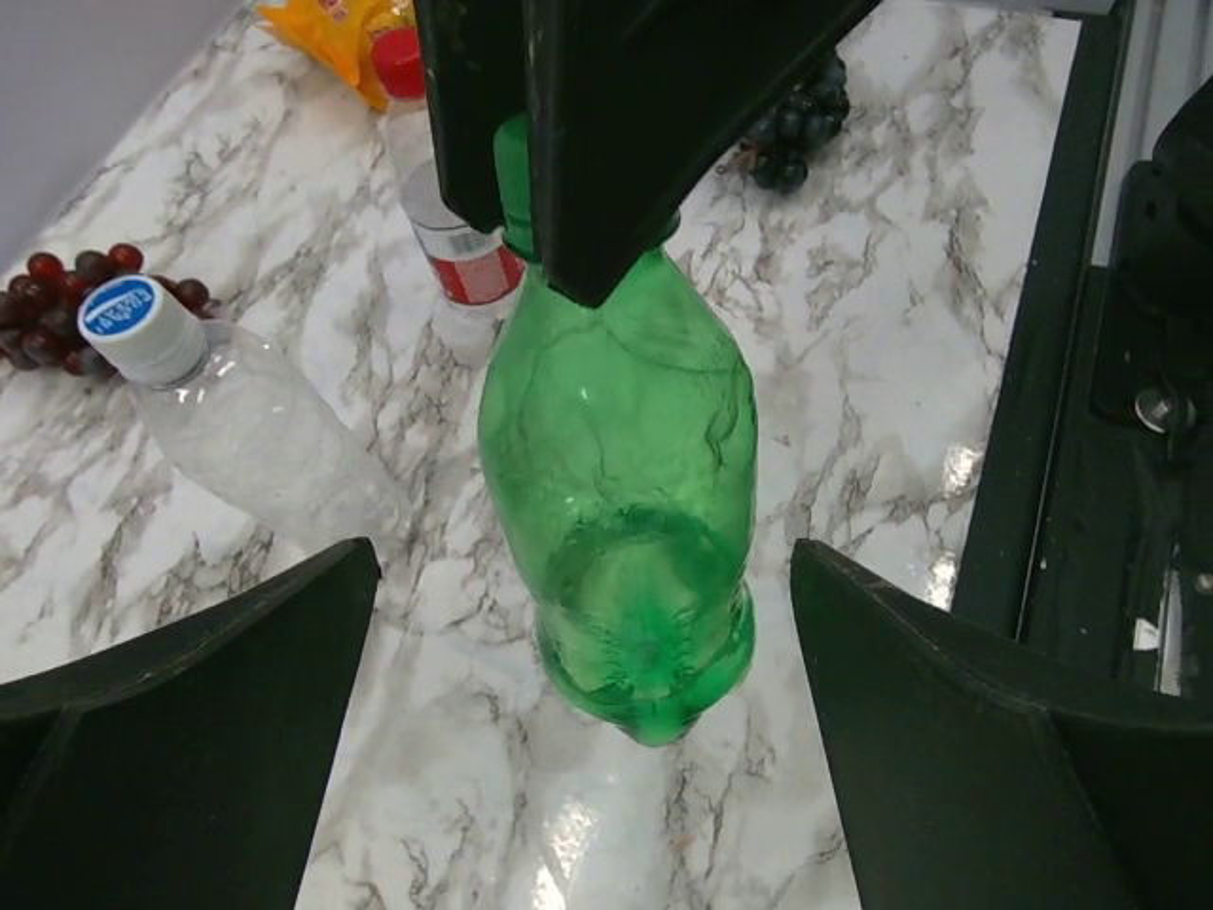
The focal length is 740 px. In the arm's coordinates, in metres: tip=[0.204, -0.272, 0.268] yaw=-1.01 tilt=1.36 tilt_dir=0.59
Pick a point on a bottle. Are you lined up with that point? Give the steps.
Bottle: pixel (616, 406)
Where the gripper would land if lowered vertically: (579, 557)
Error right in the picture ≈ 0.010 m
Error up in the picture ≈ 0.018 m
Picture right, in the arm's axes = (cos(yaw), sin(yaw)) = (cos(-1.01), sin(-1.01)) = (0.532, -0.847)
Picture up, in the arm's axes = (-sin(yaw), cos(yaw)) = (0.847, 0.532)
Move = error right × picture right + error up × picture up = 0.010 × (0.532, -0.847) + 0.018 × (0.847, 0.532) = (0.021, 0.001) m
Goal = tip + move = (0.204, -0.272) + (0.021, 0.001) = (0.225, -0.271) m
Length of the move = √(0.021² + 0.001²) = 0.021 m
Lined up (within 0.02 m)? 0.021 ≥ 0.02, so no
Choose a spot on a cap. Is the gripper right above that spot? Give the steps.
Cap: pixel (133, 321)
Where the gripper would land if lowered vertically: (579, 557)
Error right in the picture ≈ -0.159 m
Error up in the picture ≈ 0.102 m
Picture right, in the arm's axes = (cos(yaw), sin(yaw)) = (cos(-1.01), sin(-1.01)) = (0.532, -0.847)
Picture up, in the arm's axes = (-sin(yaw), cos(yaw)) = (0.847, 0.532)
Move = error right × picture right + error up × picture up = -0.159 × (0.532, -0.847) + 0.102 × (0.847, 0.532) = (0.002, 0.189) m
Goal = tip + move = (0.204, -0.272) + (0.002, 0.189) = (0.206, -0.083) m
Length of the move = √(0.002² + 0.189²) = 0.189 m
Lined up (within 0.02 m)? 0.189 ≥ 0.02, so no
